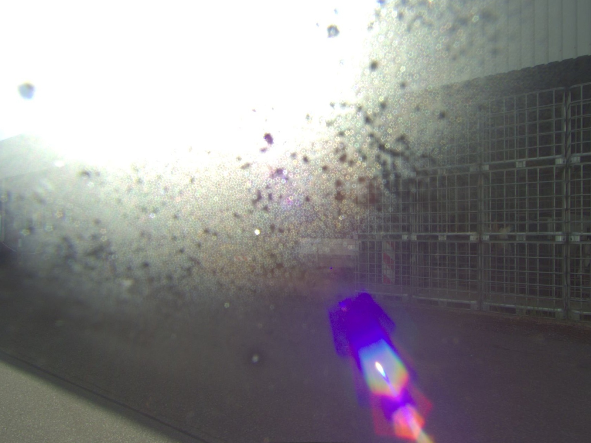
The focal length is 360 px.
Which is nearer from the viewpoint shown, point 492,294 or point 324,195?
point 492,294

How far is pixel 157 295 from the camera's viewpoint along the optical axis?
822 cm

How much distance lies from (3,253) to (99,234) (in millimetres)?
4365

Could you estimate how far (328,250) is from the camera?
31.1ft

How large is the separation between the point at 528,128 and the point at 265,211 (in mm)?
10029

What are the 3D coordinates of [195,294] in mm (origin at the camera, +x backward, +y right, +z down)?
(-8303, -2270, 1600)

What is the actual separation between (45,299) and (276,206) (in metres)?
8.90

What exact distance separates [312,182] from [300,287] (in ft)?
48.8

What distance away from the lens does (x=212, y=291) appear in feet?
28.2

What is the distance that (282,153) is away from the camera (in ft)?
56.3

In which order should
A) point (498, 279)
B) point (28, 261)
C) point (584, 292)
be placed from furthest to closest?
point (28, 261), point (498, 279), point (584, 292)

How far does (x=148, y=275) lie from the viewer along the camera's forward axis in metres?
11.2

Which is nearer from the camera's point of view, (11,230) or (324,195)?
(11,230)

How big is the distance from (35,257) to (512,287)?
17497mm

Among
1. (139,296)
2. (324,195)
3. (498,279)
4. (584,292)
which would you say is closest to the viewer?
(584,292)

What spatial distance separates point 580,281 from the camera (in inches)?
236

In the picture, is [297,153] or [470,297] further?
[297,153]

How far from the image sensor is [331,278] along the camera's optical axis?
1049 cm

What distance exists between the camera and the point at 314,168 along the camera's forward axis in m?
19.5

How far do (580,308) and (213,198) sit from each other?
34.6 feet

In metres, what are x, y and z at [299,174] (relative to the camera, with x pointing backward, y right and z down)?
(-21.04, 0.21, -2.63)

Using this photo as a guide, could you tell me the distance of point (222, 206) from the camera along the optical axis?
41.8ft

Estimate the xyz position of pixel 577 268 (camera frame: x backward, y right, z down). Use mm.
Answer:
(-5997, 4809, 776)
